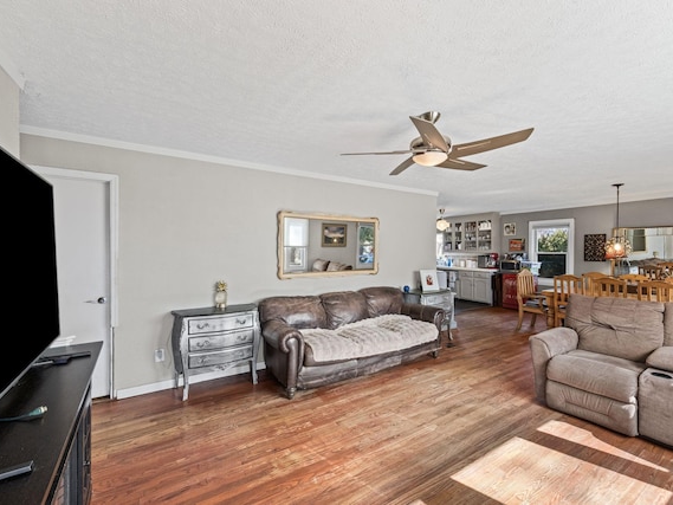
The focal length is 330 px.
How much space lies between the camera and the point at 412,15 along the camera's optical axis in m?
1.41

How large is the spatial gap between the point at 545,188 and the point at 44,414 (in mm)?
6249

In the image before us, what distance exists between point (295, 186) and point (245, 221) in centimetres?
80

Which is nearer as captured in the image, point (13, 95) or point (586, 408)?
point (13, 95)

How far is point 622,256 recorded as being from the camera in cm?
534

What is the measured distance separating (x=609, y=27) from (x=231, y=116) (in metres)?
2.34

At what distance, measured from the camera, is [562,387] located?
279cm

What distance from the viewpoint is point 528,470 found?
2090 mm

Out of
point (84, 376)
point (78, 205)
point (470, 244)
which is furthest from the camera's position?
point (470, 244)

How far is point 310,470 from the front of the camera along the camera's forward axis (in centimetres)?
217

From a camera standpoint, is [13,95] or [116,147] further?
[116,147]

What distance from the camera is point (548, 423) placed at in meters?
2.64

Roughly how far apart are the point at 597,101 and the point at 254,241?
11.1 ft

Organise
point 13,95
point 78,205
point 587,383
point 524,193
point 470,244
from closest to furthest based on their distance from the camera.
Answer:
1. point 13,95
2. point 587,383
3. point 78,205
4. point 524,193
5. point 470,244

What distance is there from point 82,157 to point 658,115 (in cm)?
473

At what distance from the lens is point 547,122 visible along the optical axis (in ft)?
8.25

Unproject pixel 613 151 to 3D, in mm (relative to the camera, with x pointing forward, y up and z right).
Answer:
(3221, 1026, 2826)

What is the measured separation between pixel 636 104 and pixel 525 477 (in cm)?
260

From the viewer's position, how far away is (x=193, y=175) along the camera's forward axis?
11.7 ft

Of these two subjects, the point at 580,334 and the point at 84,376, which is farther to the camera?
the point at 580,334

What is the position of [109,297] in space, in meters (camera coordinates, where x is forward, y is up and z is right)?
(3.20, -0.42, -2.14)

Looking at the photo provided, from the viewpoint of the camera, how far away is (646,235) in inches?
229

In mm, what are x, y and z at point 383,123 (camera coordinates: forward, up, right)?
(2589, 1022, 379)
